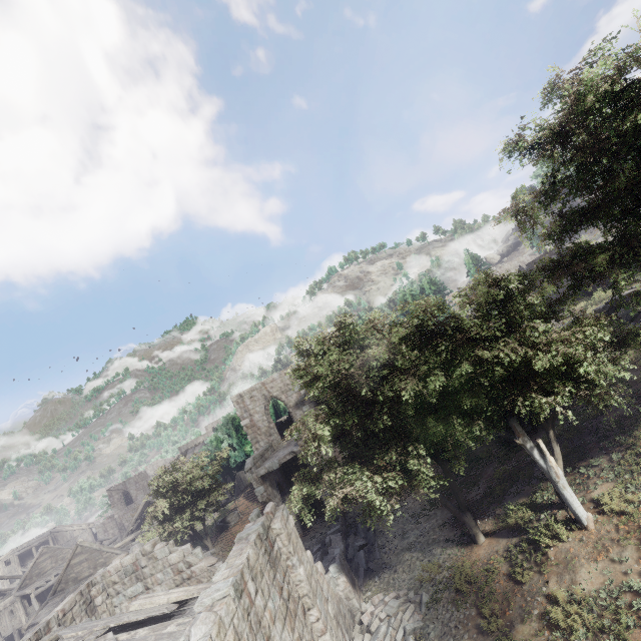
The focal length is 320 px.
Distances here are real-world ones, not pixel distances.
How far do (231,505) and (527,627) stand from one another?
3168cm

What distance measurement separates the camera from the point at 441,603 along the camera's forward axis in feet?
37.3

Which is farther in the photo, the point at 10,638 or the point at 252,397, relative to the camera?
the point at 10,638

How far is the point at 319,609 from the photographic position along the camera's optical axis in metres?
9.61

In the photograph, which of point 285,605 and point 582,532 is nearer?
point 285,605

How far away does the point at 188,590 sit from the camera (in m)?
11.2

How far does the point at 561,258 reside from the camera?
12711 millimetres

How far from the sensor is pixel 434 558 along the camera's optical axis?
13703 millimetres

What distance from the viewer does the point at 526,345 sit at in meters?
9.55

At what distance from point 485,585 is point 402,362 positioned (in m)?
8.09

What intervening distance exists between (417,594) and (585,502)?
7137 mm

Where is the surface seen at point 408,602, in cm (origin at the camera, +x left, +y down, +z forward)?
(-337, 1084, 1232)

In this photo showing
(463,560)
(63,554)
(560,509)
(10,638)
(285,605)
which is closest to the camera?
(285,605)

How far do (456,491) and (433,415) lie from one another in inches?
147

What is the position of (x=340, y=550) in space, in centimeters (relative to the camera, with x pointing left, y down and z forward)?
(-89, 1045, 1457)

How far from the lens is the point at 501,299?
36.3ft

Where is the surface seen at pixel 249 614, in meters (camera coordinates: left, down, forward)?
(1.51, 6.30, 6.87)

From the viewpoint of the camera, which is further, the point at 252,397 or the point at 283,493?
the point at 252,397

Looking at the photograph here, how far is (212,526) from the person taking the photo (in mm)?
32094

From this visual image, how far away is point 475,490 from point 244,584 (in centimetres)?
1326

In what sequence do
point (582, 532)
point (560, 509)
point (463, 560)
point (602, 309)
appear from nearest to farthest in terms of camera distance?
point (582, 532)
point (560, 509)
point (463, 560)
point (602, 309)

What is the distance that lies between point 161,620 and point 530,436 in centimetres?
1785

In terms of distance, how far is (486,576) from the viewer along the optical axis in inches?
436
